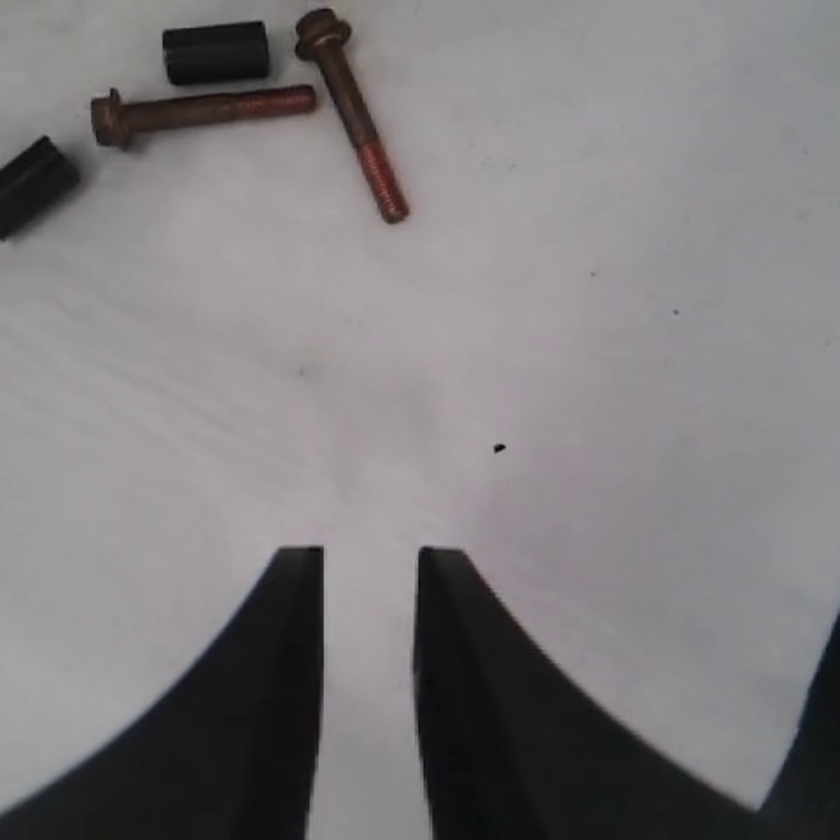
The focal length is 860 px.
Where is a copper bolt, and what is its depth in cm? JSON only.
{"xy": [114, 118], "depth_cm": 29.7}
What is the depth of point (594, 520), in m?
0.286
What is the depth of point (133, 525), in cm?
29.5
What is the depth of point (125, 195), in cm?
32.0
